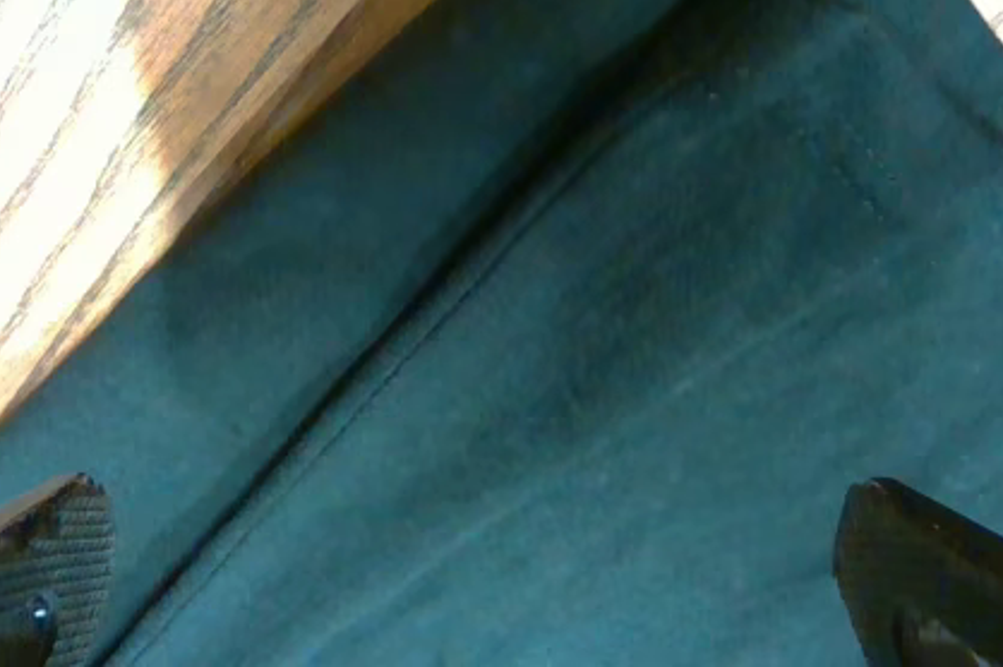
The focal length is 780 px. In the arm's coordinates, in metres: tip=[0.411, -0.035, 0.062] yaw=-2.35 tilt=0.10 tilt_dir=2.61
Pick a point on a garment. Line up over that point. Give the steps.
Garment: pixel (689, 255)
Where the gripper would land: (466, 236)
Error right in the picture ≈ 0.045 m
Error up in the picture ≈ -0.005 m
Picture right, in the arm's axes = (cos(yaw), sin(yaw)) = (cos(-2.35), sin(-2.35)) = (-0.703, -0.711)
Picture up, in the arm's axes = (-sin(yaw), cos(yaw)) = (0.711, -0.703)
Move = error right · picture right + error up · picture up = 0.045 · (-0.703, -0.711) + (-0.005) · (0.711, -0.703) = (-0.035, -0.028) m
Target = tip + move = (0.411, -0.035) + (-0.035, -0.028) = (0.376, -0.063) m
Length of the move = √((-0.035)² + (-0.028)²) = 0.045 m
Lined up already (within 0.02 m)? 0.045 ≥ 0.02, so no
